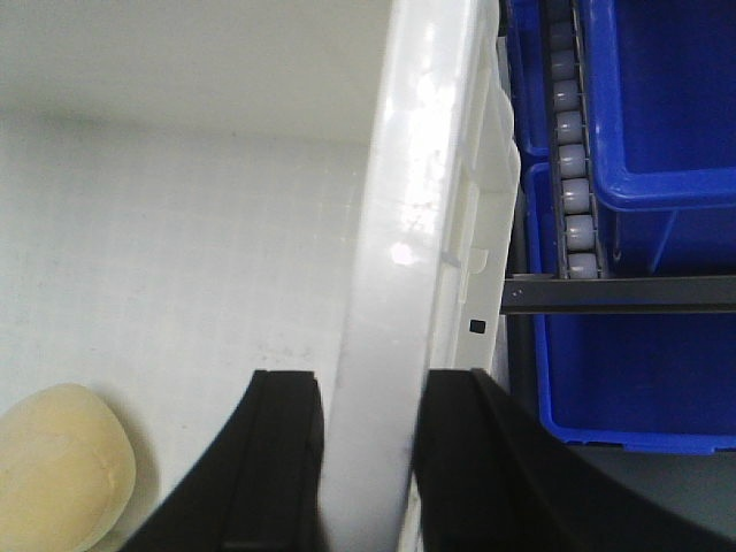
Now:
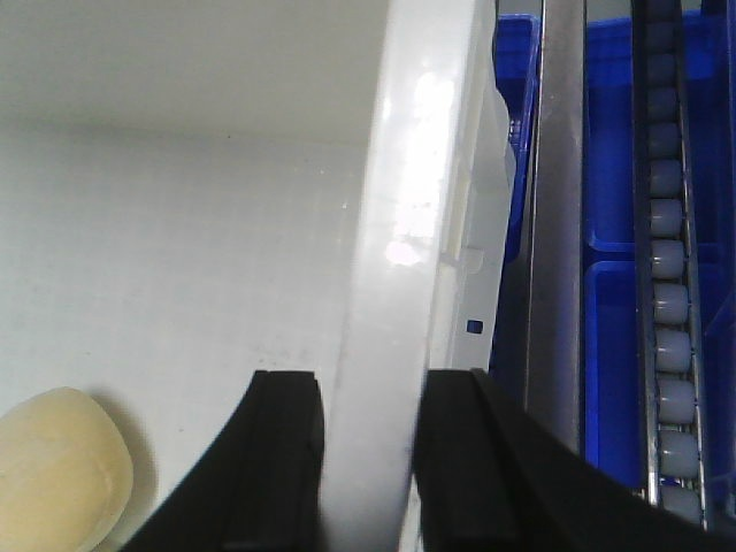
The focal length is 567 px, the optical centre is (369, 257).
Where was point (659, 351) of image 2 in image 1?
[563, 161]
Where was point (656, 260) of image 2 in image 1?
[558, 97]
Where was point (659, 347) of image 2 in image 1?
[563, 158]
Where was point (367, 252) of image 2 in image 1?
moved
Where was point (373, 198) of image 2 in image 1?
moved
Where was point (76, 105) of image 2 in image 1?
out of view
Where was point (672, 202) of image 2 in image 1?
[568, 54]
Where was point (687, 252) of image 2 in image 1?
[582, 88]
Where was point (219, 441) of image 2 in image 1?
on the gripper
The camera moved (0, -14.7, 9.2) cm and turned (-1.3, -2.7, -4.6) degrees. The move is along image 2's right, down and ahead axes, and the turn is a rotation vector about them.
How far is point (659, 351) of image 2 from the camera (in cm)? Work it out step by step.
Same point in image 1: (563, 161)
Lens distortion: small
Without the rotation = (563, 161) rotated by (1.3, 2.7, 4.6) degrees = (602, 163)
Disparity in y = 163 - 351 = -188 px
Pixels from centre = 163 - 257 = -94 px
Depth = (focal length * move down - pixels from centre * move ahead) / disparity = (567 * (-14.7) - (-94) * 9.2) / (-188) = (-8334.9 - (-864.8)) / (-188) = -7470.1 / (-188) = 39.7 cm
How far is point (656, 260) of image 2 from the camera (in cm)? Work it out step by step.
Same point in image 1: (558, 97)
Lens distortion: small
Without the rotation = (558, 97) rotated by (1.3, 2.7, 4.6) degrees = (603, 97)
Disparity in y = 97 - 260 = -163 px
Pixels from centre = 97 - 257 = -160 px
Depth = (focal length * move down - pixels from centre * move ahead) / disparity = (567 * (-14.7) - (-160) * 9.2) / (-163) = (-8334.9 - (-1472)) / (-163) = -6862.9 / (-163) = 42.1 cm
